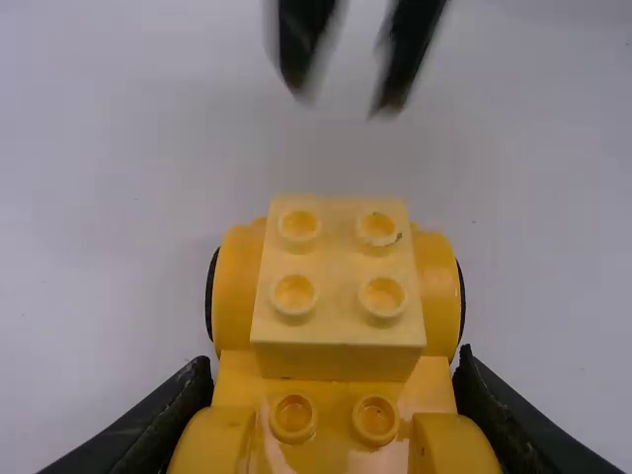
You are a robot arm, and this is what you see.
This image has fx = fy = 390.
Relative to the camera, the yellow block located at <339, 316> sits at a depth of 7.0 cm.
The side offset from the fingertips to the yellow block located at <339, 316> works out to 0.2 cm to the right.
